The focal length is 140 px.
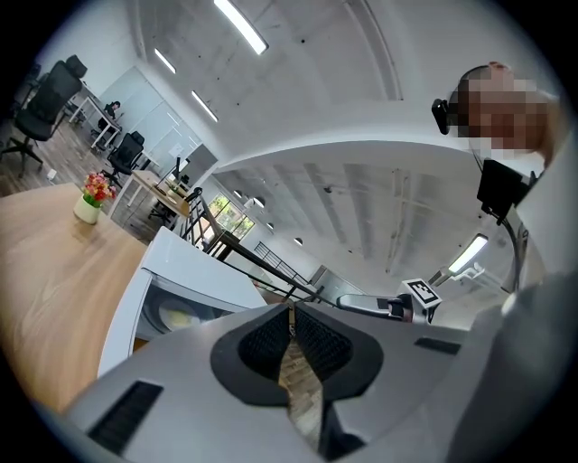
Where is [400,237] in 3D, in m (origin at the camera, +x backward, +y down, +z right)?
(-3.004, 0.107, 2.850)

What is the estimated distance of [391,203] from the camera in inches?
100.38

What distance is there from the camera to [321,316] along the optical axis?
0.082m

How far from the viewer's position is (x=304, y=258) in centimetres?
704.6

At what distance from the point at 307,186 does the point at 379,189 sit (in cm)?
224.8

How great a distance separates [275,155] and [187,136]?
4.066 metres

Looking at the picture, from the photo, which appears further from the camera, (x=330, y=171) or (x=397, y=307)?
(x=330, y=171)

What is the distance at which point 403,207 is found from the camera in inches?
89.88

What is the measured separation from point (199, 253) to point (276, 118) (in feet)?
11.362

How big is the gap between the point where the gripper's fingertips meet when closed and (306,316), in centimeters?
2.2

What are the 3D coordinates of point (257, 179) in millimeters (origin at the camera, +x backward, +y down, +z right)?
(-5632, -2346, -1448)

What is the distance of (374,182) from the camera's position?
2481 millimetres

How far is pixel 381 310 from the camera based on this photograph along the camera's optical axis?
0.163 meters

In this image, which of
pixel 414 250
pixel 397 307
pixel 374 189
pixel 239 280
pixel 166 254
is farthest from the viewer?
pixel 414 250

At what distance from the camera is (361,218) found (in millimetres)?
3708

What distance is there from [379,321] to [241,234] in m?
6.875

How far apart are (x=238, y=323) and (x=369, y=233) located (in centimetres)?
464.6

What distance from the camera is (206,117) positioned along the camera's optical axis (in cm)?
320.5

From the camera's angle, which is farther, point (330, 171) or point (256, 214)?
point (256, 214)

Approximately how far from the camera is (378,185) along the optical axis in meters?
2.466

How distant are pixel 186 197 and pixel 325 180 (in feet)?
10.970

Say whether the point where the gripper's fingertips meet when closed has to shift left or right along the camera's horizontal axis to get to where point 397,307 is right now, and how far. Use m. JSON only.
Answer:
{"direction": "right", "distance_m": 0.163}

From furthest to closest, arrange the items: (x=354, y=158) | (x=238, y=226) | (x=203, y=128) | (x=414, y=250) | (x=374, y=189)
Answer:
(x=238, y=226) → (x=203, y=128) → (x=414, y=250) → (x=374, y=189) → (x=354, y=158)

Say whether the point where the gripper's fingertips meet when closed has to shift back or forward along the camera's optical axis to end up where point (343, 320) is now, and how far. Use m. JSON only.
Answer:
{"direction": "back", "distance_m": 0.038}

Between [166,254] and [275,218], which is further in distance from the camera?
[275,218]

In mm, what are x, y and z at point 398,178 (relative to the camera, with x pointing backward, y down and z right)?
(-1872, -928, 1823)

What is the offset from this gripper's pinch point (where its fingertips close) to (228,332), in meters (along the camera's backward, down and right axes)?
(0.049, 0.000, -0.042)
